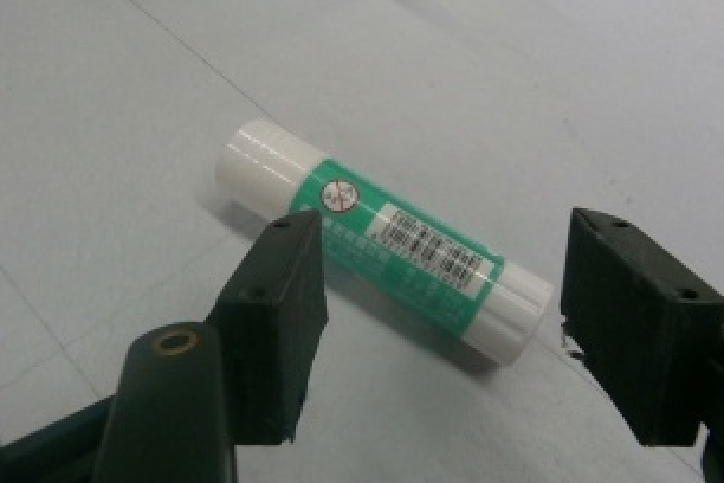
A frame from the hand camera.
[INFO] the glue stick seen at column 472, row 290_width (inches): 0.9
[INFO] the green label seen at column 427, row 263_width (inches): 0.9
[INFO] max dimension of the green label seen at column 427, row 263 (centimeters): 5.6
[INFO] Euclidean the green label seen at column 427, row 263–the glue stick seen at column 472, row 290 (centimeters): 1.3
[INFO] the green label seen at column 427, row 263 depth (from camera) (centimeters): 13.1
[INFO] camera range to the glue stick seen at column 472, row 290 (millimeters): 129
